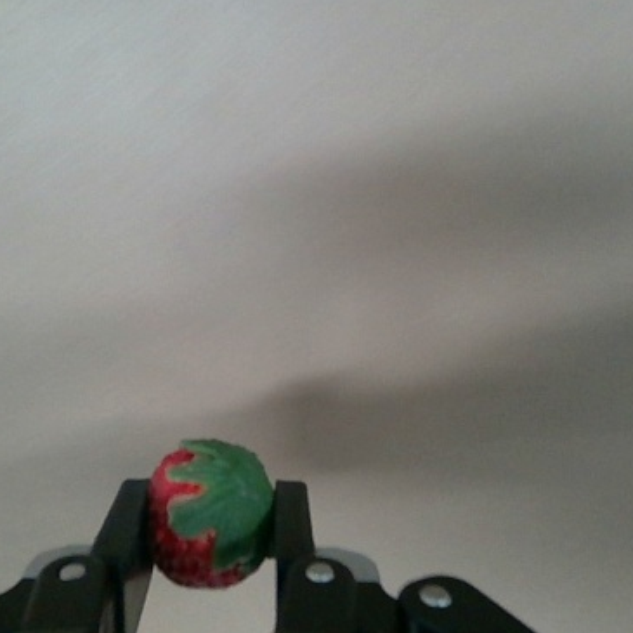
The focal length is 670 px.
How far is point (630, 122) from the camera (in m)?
0.174
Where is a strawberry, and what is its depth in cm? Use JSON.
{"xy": [212, 517], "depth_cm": 13.5}
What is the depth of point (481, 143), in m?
0.179
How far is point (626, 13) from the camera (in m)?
0.168
